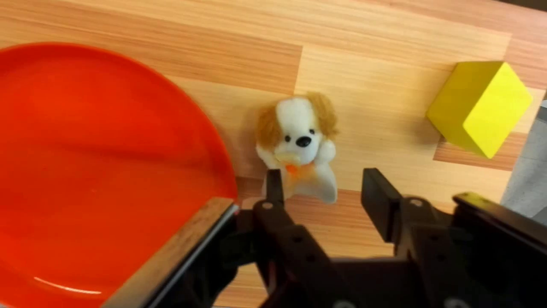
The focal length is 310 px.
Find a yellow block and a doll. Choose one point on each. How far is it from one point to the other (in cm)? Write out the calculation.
Yellow block: pixel (478, 106), depth ~ 17.6 cm
Doll: pixel (295, 128), depth ~ 18.5 cm
Gap across the image ~ 10.3 cm
Depth gap = 18.5 - 17.6 = 0.9 cm
Distance = sqrt(gap across the image**2 + depth gap**2) = sqrt(10.3**2 + 0.9**2) = 10.3 cm
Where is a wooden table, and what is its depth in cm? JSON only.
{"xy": [376, 46], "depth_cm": 19.9}
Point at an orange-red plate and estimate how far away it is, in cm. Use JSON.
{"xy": [106, 141], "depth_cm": 19.8}
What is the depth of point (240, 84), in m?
0.20
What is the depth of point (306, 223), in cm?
23.4
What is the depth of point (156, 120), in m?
0.20
